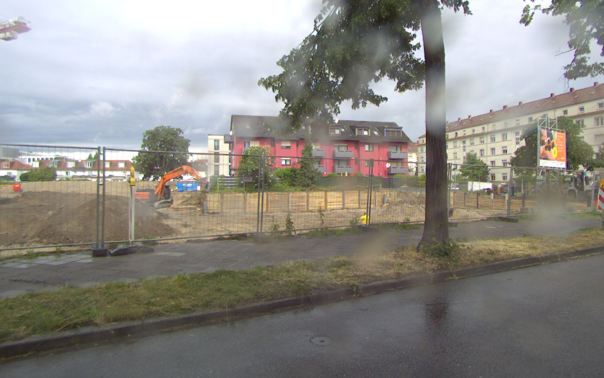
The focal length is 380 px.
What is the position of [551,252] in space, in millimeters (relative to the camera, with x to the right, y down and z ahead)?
(5484, 1331, 8613)

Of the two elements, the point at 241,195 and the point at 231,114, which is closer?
the point at 241,195

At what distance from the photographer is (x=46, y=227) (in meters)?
25.0

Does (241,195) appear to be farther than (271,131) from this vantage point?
Yes

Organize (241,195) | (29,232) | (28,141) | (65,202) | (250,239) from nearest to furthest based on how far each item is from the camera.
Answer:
(28,141), (250,239), (29,232), (65,202), (241,195)

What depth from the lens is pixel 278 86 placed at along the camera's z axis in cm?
766

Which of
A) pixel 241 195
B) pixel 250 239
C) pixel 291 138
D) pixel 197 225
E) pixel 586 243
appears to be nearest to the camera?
pixel 250 239

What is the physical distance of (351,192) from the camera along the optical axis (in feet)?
181

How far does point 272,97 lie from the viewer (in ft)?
26.2

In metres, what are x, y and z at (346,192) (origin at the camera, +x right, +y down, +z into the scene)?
(6.41, 0.46, 54.78)

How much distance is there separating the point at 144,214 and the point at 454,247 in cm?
2602

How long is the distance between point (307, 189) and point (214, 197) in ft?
42.2

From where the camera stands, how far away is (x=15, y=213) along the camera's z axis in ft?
83.1

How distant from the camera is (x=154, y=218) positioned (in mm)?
31357

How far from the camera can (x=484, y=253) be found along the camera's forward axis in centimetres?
755

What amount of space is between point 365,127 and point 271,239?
67220 mm

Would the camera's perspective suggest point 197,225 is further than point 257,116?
No

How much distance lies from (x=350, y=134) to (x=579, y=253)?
63436 millimetres

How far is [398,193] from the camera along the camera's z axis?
60.9m

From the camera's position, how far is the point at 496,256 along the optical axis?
7585 millimetres

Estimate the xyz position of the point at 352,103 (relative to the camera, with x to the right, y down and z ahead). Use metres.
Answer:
(1.19, -1.94, 9.06)

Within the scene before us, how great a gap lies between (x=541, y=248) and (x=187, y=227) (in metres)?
26.8

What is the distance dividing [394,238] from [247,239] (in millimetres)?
3560
